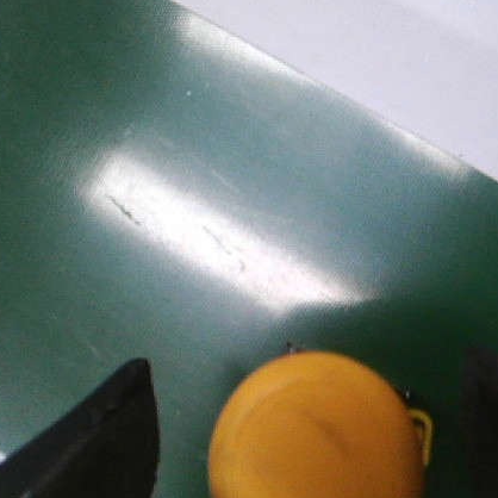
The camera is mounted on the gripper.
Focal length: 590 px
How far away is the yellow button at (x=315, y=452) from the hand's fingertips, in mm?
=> ~13 millimetres
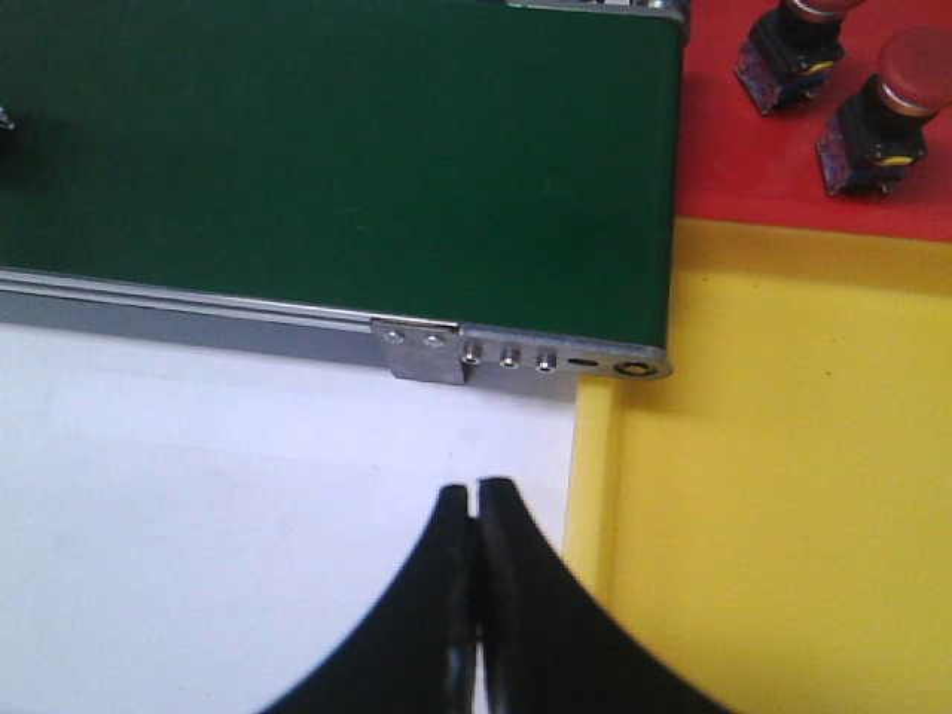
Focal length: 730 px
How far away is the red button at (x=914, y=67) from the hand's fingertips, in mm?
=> ~281 millimetres
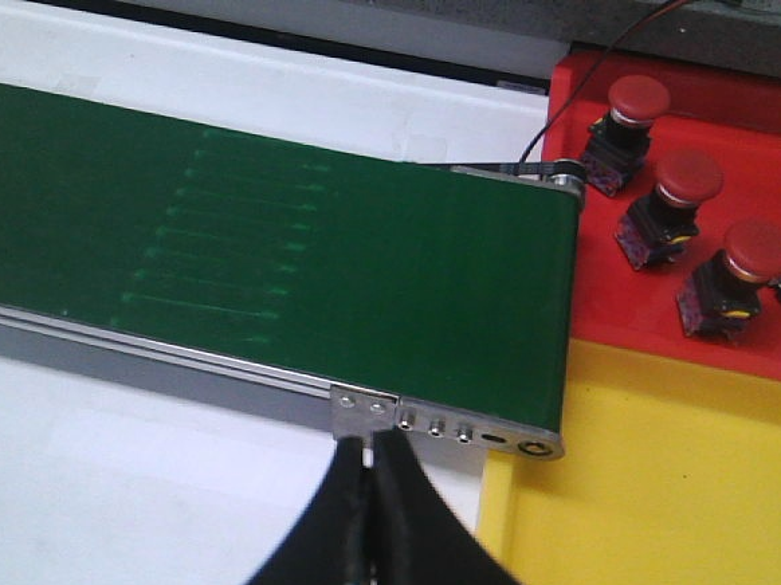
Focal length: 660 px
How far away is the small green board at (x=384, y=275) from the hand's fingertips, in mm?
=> ~240 millimetres
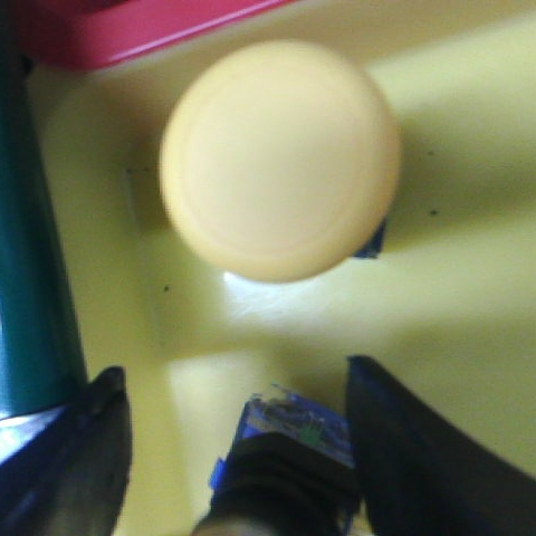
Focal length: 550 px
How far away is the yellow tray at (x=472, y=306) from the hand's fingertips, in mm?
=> ~74 millimetres
